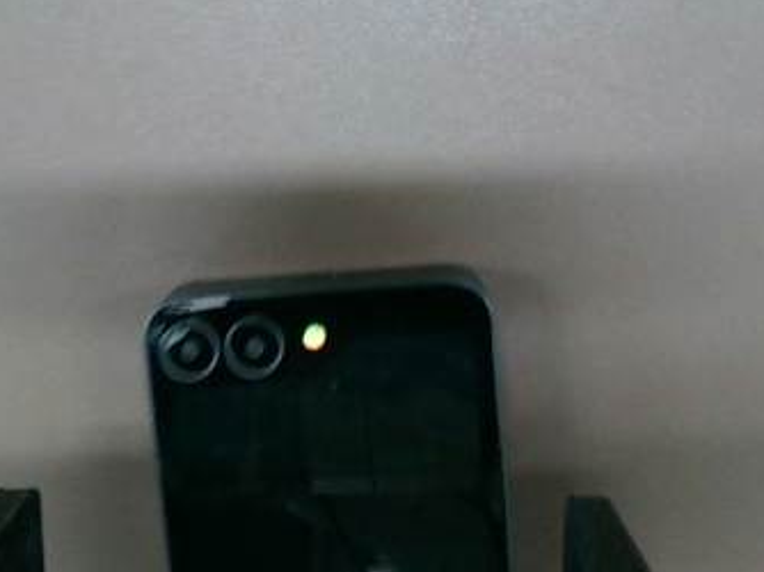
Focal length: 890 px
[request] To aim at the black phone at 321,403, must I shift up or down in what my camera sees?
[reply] up
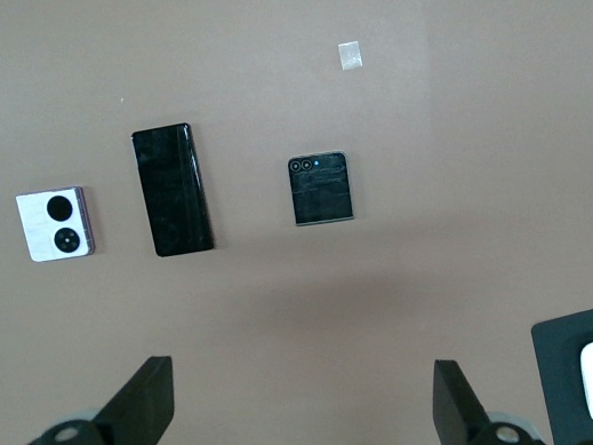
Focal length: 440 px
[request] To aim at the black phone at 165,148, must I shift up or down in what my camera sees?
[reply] up
